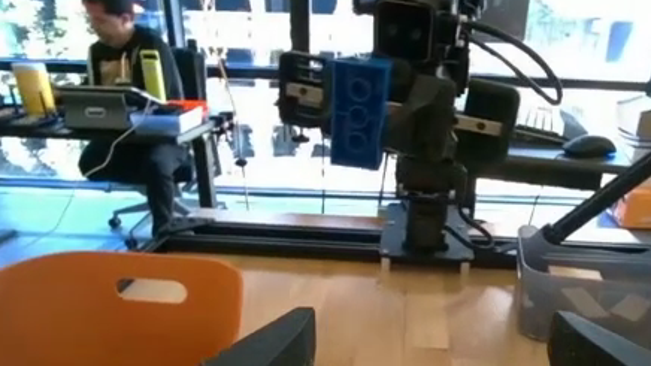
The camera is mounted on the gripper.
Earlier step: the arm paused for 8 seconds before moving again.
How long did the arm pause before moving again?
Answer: 8 seconds
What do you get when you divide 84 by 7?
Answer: Dividing 84 by 7 gives 12.
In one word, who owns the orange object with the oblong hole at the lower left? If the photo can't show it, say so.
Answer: Unknown
Sideways, where's the grey tray near x=624, y=298 compared to the fingertips?
Answer: right by 21.7cm
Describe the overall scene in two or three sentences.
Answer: A black robot arm is mounted behind a wooden work surface, with a blue block-like piece at its front and a clear grey bin to the right. An orange object with an oblong hole fills the lower left. In the background, a person sits at a desk in front of large, bright windows.
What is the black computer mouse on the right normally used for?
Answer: Moving a computer's pointer
